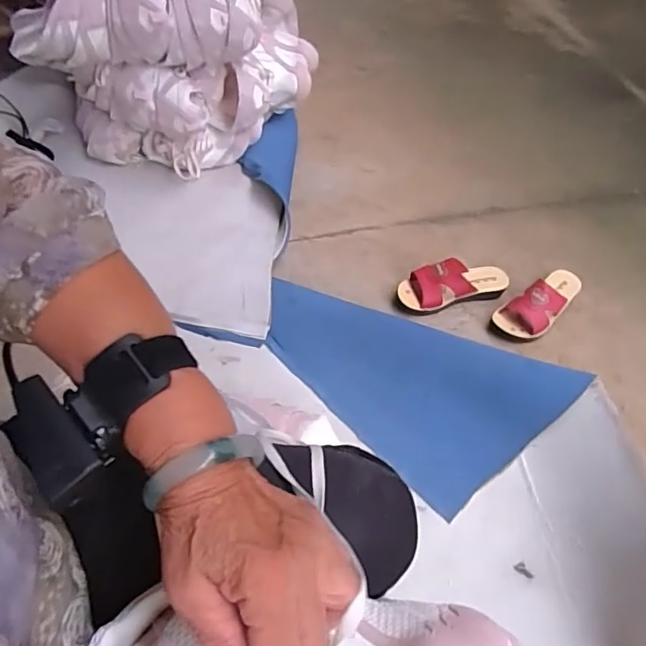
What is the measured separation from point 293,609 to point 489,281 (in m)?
0.89

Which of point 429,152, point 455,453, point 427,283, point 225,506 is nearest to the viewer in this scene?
point 225,506

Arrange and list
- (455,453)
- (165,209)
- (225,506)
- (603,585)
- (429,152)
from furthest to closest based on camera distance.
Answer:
1. (429,152)
2. (165,209)
3. (455,453)
4. (603,585)
5. (225,506)

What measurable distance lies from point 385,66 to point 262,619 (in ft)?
5.13

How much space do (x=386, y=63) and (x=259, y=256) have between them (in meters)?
0.85

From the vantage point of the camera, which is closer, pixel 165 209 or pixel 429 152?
pixel 165 209

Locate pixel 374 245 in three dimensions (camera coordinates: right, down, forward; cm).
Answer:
(10.9, -16.3, 114.7)

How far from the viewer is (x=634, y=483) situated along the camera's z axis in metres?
0.77

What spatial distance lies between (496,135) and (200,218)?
79.3 cm

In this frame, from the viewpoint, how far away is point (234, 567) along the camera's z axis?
24.9 centimetres

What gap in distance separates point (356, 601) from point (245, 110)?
39.99 inches

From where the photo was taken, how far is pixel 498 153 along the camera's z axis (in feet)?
4.41

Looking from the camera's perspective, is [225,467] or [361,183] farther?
[361,183]

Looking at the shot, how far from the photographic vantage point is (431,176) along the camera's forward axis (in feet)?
4.11

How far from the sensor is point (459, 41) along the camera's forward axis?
1636 millimetres

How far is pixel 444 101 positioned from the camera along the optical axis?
144.9 centimetres

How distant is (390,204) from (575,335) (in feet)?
1.54

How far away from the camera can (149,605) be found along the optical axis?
1.064ft

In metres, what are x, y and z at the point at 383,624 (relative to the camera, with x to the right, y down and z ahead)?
(0.037, 0.187, 0.337)

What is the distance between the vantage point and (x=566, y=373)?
88.2 centimetres

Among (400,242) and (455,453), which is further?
(400,242)

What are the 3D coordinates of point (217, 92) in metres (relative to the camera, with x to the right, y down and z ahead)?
(-0.221, -0.481, 1.134)

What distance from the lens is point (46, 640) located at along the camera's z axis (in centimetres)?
28.5
